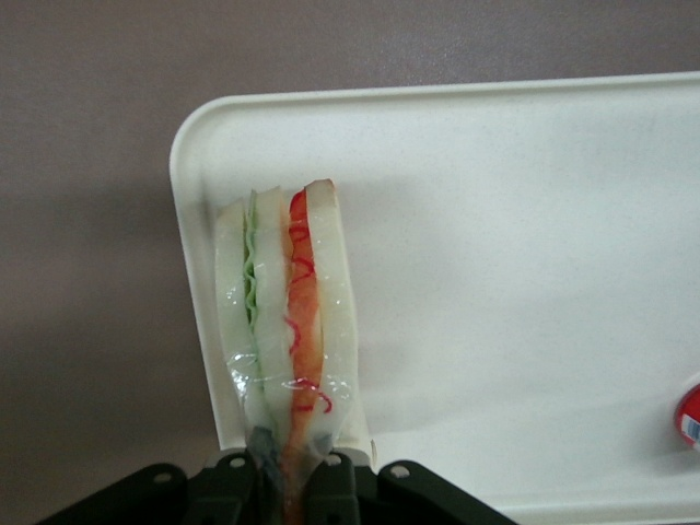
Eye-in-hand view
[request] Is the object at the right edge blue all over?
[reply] No, the object at the right edge is mainly red.
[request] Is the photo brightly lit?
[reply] No, the lighting is fairly dim and the image looks a little soft.
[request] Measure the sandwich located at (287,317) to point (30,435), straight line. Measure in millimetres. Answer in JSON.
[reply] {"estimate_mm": 228}
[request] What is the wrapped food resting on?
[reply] The wrapped food is resting on a pale tray.
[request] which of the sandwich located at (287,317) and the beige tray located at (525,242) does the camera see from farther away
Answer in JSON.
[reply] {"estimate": "beige tray"}
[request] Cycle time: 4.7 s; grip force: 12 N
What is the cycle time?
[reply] The cycle time is 4.7 s.
